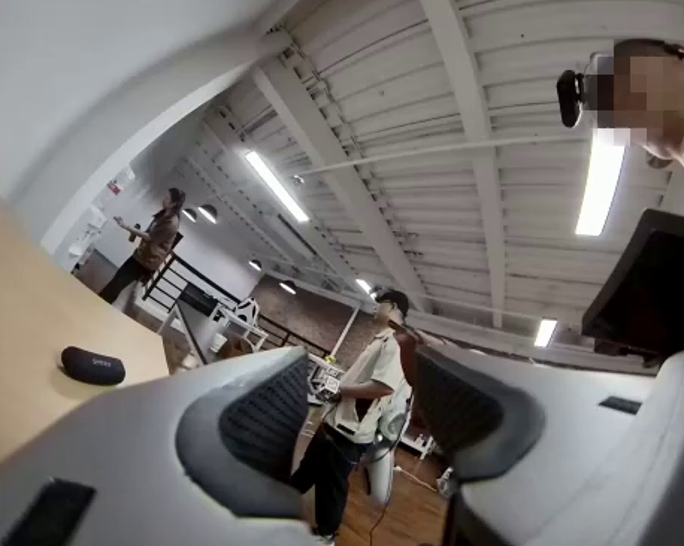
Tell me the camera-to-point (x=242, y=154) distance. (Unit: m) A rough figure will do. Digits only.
3.3

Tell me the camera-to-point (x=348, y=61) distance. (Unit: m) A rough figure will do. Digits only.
1.4

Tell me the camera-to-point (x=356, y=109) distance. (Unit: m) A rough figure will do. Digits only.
1.8

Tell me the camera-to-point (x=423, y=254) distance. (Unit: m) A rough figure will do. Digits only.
3.5

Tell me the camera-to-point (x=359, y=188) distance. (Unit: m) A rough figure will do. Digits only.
2.6

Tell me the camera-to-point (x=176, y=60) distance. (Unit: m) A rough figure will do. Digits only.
0.9

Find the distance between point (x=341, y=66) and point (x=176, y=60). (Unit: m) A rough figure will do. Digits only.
1.3

